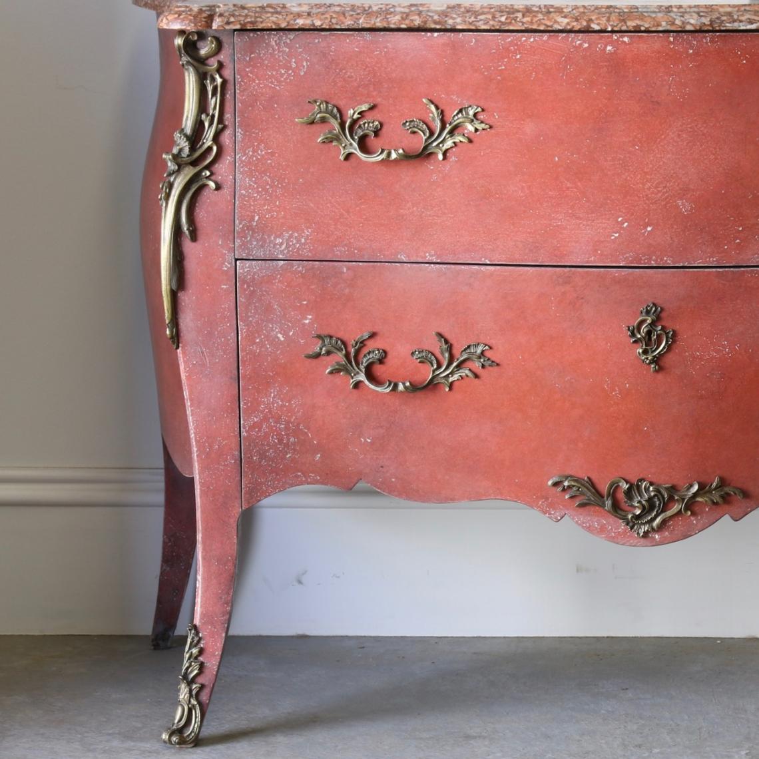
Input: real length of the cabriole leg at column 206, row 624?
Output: around 27 cm
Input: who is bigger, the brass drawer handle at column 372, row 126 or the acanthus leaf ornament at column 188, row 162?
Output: the acanthus leaf ornament
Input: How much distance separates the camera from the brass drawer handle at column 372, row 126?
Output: around 164 cm
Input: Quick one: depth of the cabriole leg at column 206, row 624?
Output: around 179 cm
